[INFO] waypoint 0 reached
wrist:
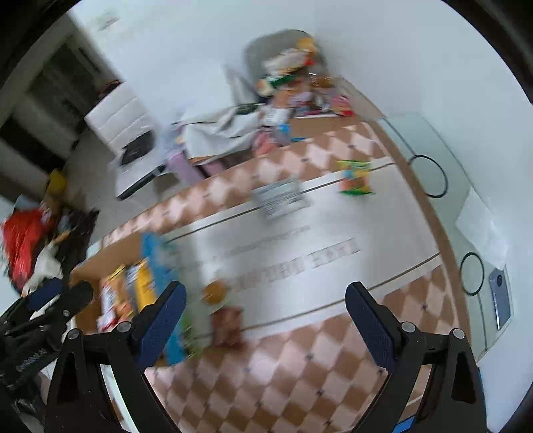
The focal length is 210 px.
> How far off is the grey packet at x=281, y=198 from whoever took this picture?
about 15.9 in
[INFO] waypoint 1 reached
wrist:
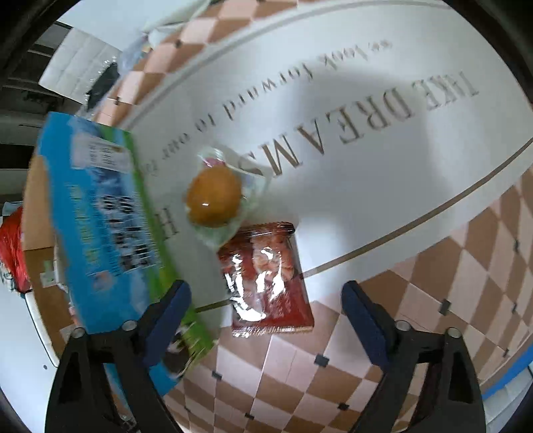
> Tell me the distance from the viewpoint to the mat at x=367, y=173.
about 4.8 in
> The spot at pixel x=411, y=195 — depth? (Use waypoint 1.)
about 4.5 in
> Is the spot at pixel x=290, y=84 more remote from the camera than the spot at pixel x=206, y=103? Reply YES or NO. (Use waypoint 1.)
NO
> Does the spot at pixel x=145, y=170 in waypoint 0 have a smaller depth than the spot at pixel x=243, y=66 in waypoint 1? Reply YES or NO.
NO
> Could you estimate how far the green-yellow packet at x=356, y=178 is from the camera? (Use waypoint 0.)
about 14.7 in
